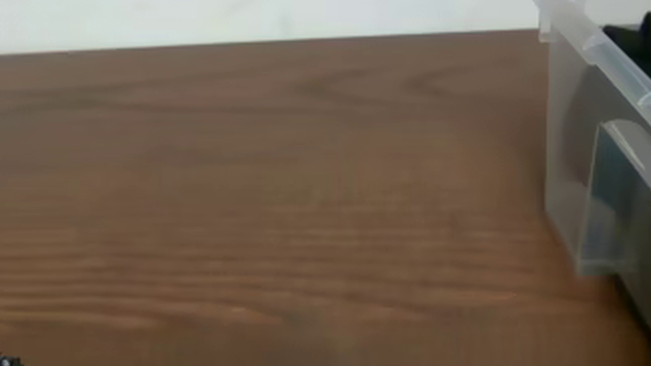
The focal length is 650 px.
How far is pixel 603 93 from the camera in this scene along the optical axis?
0.881ft

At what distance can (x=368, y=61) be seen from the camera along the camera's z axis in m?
0.575

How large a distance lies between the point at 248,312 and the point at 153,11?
372mm

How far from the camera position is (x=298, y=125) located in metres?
0.491

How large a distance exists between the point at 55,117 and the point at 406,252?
0.317m

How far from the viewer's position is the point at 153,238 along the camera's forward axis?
0.391 metres

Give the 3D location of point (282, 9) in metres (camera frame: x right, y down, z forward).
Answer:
(-0.040, -0.162, 0.603)

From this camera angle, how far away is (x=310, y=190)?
42.1 cm

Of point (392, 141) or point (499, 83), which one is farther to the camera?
point (499, 83)

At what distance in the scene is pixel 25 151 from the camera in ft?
1.582

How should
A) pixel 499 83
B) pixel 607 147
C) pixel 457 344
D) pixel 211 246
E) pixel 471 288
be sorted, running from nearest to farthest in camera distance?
pixel 607 147 → pixel 457 344 → pixel 471 288 → pixel 211 246 → pixel 499 83

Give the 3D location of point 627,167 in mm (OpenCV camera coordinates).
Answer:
(126, -6, 270)

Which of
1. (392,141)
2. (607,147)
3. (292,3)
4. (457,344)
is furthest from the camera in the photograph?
(292,3)

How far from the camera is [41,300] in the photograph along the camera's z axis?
0.353 meters

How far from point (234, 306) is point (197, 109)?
0.736 feet

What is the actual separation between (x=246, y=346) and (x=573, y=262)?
0.179 metres

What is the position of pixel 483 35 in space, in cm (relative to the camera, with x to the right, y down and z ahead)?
(14.9, -14.0, 61.1)

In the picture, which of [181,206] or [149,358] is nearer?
[149,358]

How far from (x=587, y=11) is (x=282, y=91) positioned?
26.2cm

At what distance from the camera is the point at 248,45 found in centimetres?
61.9

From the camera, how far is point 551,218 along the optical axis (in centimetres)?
38.3

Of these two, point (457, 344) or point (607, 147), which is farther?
point (457, 344)

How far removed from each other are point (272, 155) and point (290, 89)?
100 millimetres
